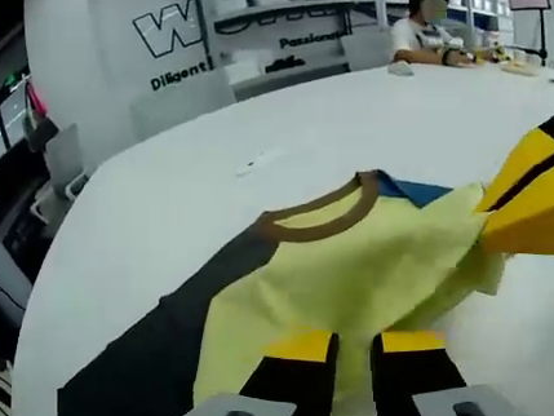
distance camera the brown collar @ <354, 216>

Around 26.6 centimeters

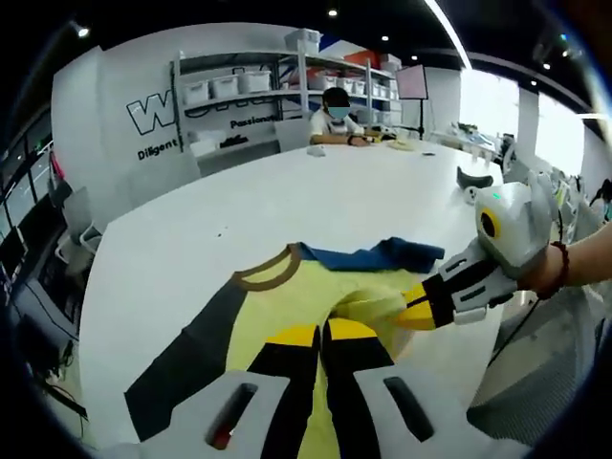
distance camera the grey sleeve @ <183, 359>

Around 20.7 centimeters

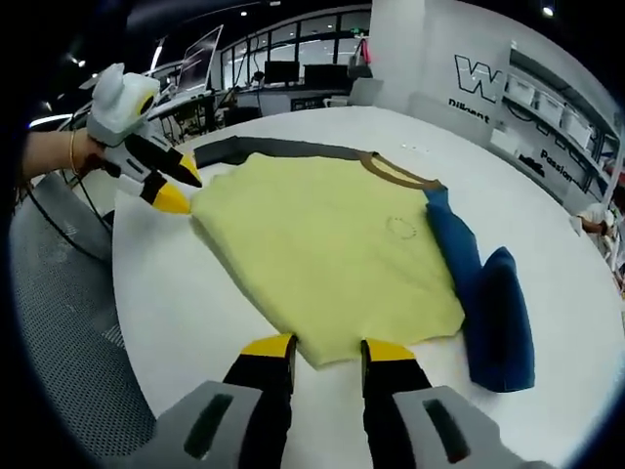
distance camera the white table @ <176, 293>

Around 13.8 centimeters

